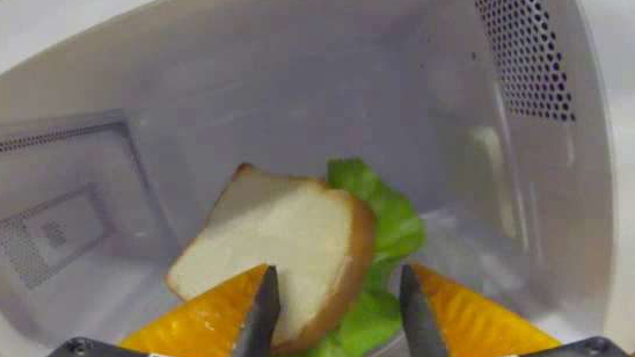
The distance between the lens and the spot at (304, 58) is 28 cm.
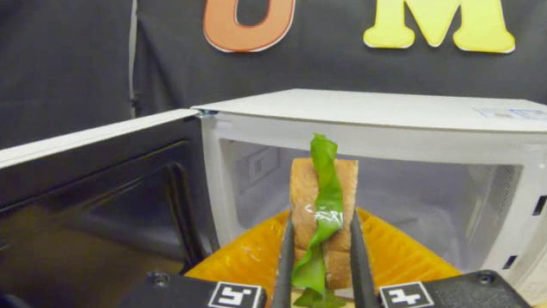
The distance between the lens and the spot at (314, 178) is 14 cm.
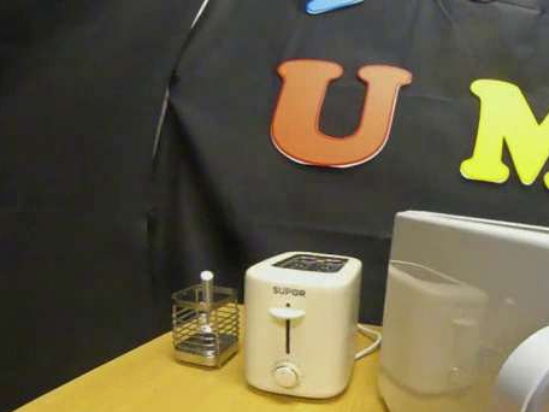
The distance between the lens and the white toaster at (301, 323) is 38 cm.
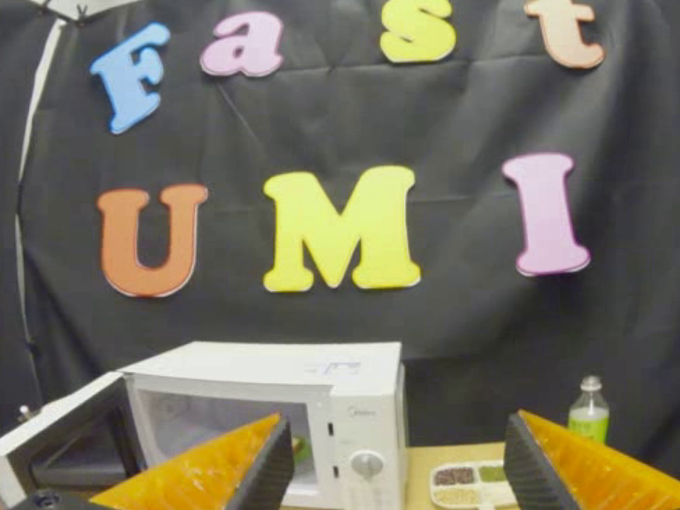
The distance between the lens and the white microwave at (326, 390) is 54 cm.
